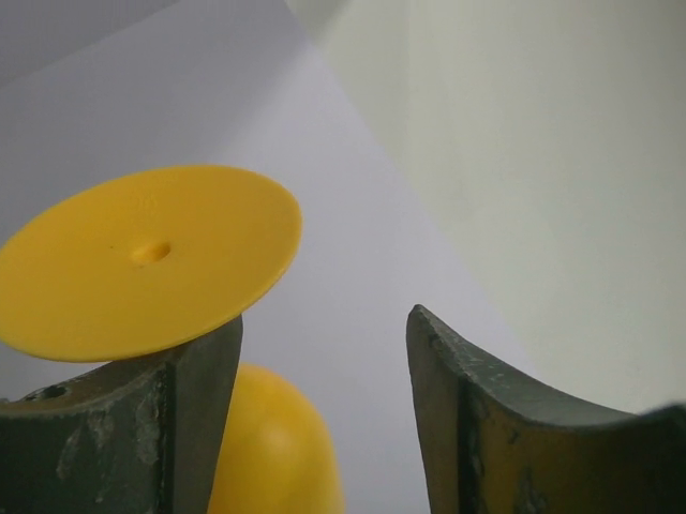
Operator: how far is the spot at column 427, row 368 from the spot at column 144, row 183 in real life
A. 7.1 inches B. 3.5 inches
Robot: B
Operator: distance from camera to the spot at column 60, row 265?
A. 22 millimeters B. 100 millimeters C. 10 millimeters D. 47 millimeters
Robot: B
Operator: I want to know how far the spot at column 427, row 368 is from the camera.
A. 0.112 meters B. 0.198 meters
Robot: A
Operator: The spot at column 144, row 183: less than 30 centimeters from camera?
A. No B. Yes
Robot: B
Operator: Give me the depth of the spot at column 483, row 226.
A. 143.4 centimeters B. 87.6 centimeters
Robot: B
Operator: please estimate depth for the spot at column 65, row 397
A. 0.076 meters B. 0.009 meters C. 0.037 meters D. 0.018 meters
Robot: A
